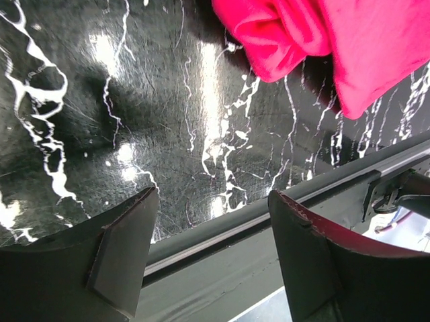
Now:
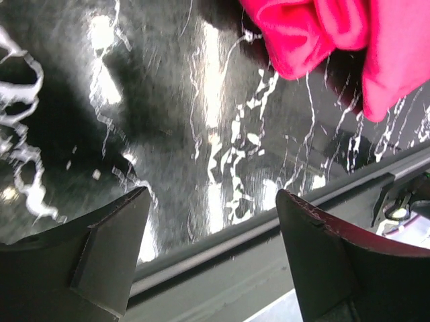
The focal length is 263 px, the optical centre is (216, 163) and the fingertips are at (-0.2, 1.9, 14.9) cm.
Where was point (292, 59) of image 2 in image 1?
[268, 64]
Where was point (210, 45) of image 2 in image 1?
[199, 55]
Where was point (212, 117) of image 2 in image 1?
[204, 115]
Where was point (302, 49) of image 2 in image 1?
[274, 56]
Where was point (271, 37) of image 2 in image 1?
[248, 47]
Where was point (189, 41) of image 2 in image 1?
[182, 52]
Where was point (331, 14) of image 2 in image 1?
[296, 27]
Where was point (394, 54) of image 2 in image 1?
[355, 58]
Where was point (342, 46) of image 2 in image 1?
[310, 53]
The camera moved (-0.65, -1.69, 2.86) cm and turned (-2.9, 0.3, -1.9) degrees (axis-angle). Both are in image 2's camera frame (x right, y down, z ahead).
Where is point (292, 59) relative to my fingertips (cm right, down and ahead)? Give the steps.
Match in image 1: (268, 64)
Lens distortion: small
Corrected for the turn = (268, 64) rotated by (2.9, -0.3, 1.9) degrees = (271, 50)
Shift in x = 271 - 292 = -21 px
Pixels from centre = 271 - 216 = 55 px
Depth = (focal length * move right - pixels from centre * move ahead) / shift = (263 * (-0.65) - 55 * 2.86) / (-21) = (-170.95 - 157.3) / (-21) = -328.25 / (-21) = 15.6 cm
Right of the camera ≈ 4.6 cm
Down from the camera ≈ -6.3 cm
From the fingertips = (right, down, depth) - fingertips = (4.6, -6.3, 15.6) - (-0.2, 1.9, 14.9) = (4.8, -8.2, 0.7) cm
Between the fingers? no
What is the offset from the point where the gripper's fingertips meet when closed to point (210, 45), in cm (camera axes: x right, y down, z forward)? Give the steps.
Match in image 1: (199, 55)
Lens distortion: small
Corrected for the turn = (199, 55) rotated by (2.9, -0.3, 1.9) degrees = (201, 39)
Shift in x = 201 - 210 = -9 px, too small to triangulate
Estimated depth ≈ 14.7 cm
Right of the camera = (x - centre x) * depth / focal length = (210 - 216) * 14.7 / 263 = -0.3 cm
Down from the camera = (y - centre y) * depth / focal length = (45 - 163) * 14.7 / 263 = -6.6 cm
From the fingertips = (right, down, depth) - fingertips = (-0.3, -6.6, 14.7) - (-0.2, 1.9, 14.9) = (-0.1, -8.5, -0.2) cm
Between the fingers? no
